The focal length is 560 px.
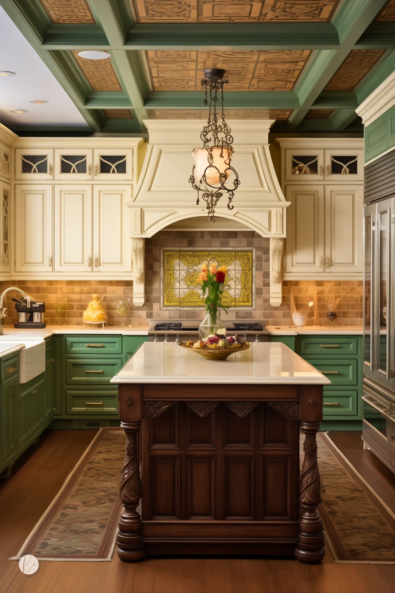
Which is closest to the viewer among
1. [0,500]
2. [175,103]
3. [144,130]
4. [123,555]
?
[123,555]

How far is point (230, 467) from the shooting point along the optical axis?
3025 millimetres

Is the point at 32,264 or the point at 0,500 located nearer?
the point at 0,500

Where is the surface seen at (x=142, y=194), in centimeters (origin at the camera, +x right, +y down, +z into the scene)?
(-53, -99, 539)

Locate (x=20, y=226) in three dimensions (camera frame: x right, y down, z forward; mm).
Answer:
(-1780, -705, 5609)

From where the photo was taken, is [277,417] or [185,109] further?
[185,109]

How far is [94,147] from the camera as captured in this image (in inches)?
222

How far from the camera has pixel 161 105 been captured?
16.3 ft

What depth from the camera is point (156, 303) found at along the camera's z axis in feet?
19.6

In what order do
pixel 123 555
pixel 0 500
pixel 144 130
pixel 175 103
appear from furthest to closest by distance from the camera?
pixel 144 130, pixel 175 103, pixel 0 500, pixel 123 555

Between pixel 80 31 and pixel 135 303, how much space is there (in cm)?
285

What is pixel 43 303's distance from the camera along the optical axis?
5.66 meters

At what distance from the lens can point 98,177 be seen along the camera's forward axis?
5625 mm

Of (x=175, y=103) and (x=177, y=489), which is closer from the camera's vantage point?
(x=177, y=489)

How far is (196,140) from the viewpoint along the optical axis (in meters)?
5.45

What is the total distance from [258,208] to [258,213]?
0.05m

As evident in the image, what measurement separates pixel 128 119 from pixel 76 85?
1.21 meters

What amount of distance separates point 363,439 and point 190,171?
2.94m

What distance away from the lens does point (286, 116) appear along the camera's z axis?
540 cm

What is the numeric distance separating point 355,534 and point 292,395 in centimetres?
103

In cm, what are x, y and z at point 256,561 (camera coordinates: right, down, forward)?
(31, 140, 294)

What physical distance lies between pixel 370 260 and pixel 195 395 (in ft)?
7.70

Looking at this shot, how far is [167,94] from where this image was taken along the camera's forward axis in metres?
4.92
